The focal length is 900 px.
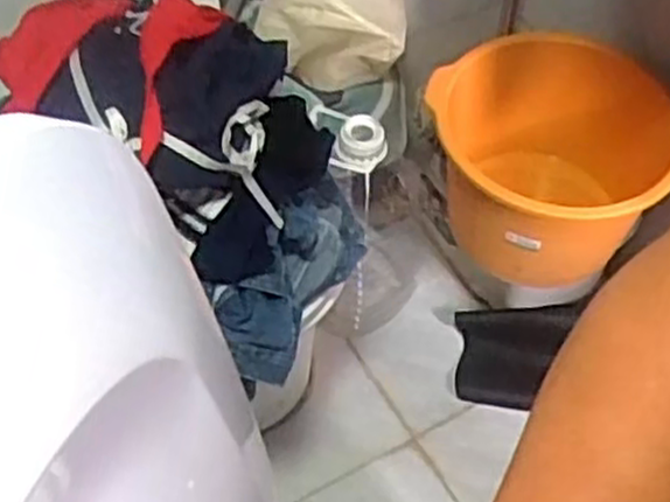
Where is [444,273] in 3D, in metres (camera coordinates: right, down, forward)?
(0.182, 0.038, 1.477)

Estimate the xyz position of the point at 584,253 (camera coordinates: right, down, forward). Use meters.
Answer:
(0.329, 0.004, 1.167)

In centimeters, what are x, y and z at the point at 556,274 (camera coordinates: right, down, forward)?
(31.1, 3.4, 124.3)

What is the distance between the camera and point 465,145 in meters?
1.246

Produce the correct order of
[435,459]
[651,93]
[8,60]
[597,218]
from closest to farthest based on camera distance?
[8,60], [597,218], [651,93], [435,459]

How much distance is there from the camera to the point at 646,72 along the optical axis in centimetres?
120.6

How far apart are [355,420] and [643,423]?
3.515 feet

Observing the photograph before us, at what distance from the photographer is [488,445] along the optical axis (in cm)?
136.6

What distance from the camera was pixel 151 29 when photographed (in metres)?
0.820

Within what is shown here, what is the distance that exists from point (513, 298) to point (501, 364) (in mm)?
110

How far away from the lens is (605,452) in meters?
0.305

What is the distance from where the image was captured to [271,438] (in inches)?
52.35

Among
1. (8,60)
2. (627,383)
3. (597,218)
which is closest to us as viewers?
(627,383)

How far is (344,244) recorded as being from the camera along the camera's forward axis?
1030 millimetres

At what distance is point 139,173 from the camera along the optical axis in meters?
0.247

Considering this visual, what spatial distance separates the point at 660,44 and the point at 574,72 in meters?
0.116

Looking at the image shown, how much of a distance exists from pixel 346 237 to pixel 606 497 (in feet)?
2.460

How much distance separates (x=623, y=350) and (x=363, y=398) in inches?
42.25

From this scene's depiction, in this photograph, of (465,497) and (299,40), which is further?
(465,497)

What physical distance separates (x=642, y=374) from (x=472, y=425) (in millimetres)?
1094

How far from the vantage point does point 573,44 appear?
116.6 centimetres

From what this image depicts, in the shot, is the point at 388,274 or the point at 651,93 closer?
the point at 651,93

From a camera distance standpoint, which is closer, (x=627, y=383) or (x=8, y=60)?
(x=627, y=383)
